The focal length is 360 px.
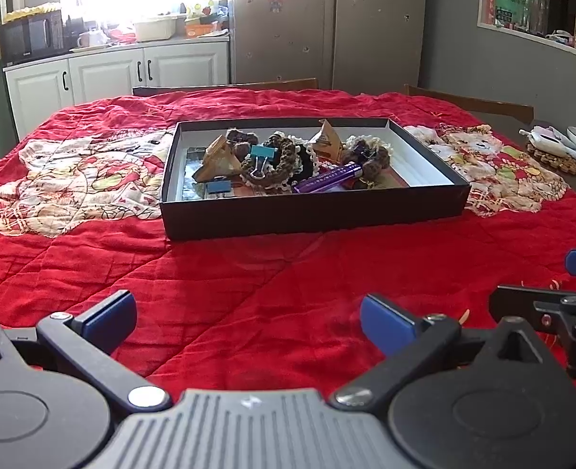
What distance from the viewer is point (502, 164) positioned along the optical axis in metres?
0.504

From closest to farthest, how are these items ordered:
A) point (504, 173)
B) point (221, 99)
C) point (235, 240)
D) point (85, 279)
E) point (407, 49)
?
point (85, 279), point (235, 240), point (504, 173), point (221, 99), point (407, 49)

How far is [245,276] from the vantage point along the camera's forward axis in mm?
280

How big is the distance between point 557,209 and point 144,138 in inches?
24.67

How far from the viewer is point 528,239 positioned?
0.338 metres

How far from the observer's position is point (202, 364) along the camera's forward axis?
21.1cm

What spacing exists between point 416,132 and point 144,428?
24.08 inches

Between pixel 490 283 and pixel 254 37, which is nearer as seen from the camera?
pixel 490 283

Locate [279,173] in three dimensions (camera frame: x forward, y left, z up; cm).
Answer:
(36.6, 0.9, 6.3)

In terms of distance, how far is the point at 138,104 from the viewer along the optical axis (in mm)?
618

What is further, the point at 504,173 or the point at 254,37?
the point at 254,37

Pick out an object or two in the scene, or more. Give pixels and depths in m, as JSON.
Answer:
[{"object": "box", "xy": [313, 211], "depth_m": 0.320}, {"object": "binder clip", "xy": [266, 154], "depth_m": 0.384}]

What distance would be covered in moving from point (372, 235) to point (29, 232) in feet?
1.149

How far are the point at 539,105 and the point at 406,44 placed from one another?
0.753 metres

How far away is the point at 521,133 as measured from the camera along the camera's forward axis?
645 mm

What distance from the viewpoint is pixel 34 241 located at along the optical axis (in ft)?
0.947

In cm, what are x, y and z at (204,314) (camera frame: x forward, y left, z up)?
(24.5, 5.9, -5.8)

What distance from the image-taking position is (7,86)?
4.818ft
